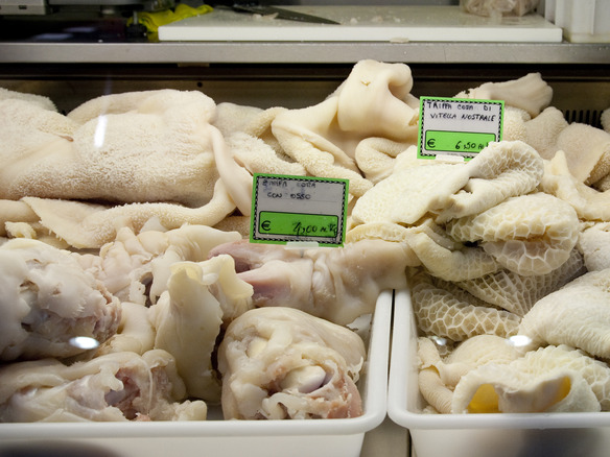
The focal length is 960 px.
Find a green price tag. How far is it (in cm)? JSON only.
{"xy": [299, 210], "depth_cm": 86.2}
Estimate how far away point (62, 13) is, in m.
1.107
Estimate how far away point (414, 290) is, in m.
0.892
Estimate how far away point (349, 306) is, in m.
0.875
